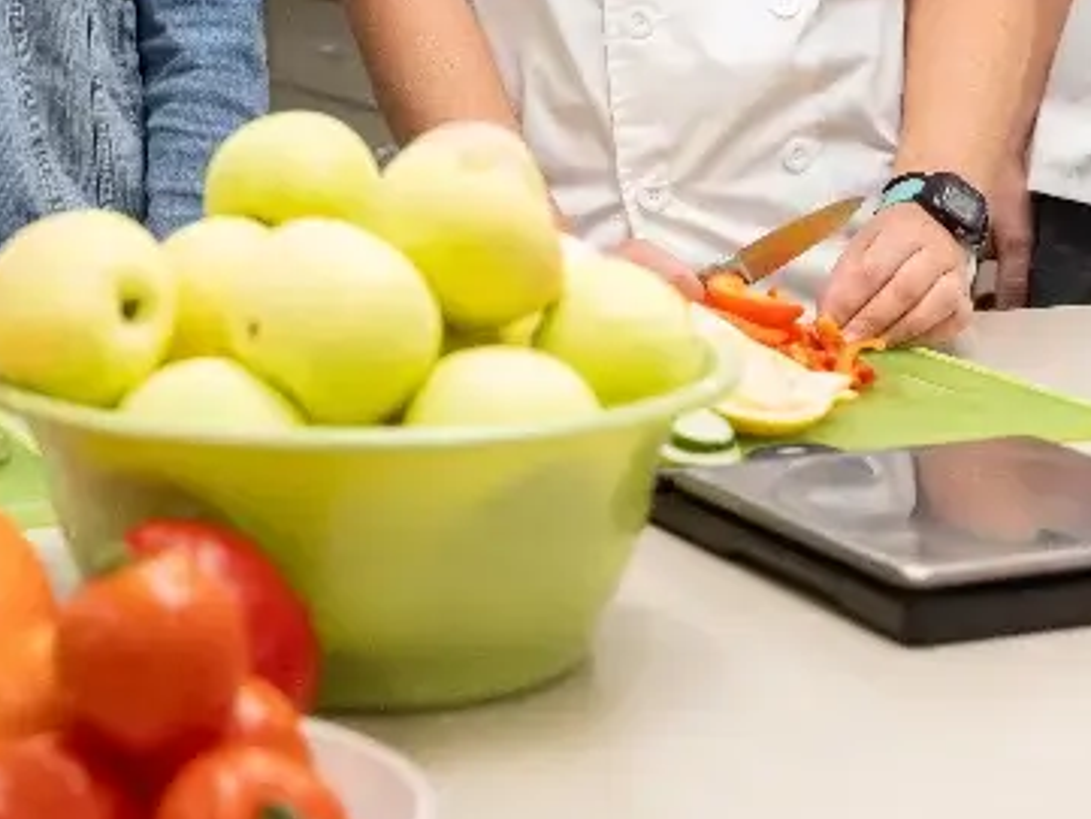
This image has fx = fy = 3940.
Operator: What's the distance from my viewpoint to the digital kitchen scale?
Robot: 149 cm
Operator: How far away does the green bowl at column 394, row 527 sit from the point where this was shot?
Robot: 134 cm
